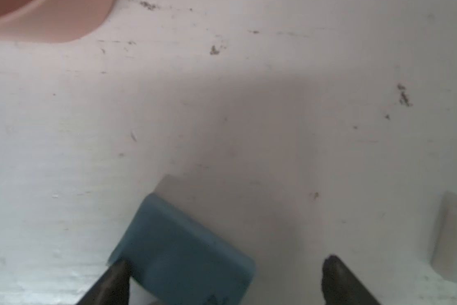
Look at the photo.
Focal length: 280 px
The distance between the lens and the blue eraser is 9.3 centimeters.
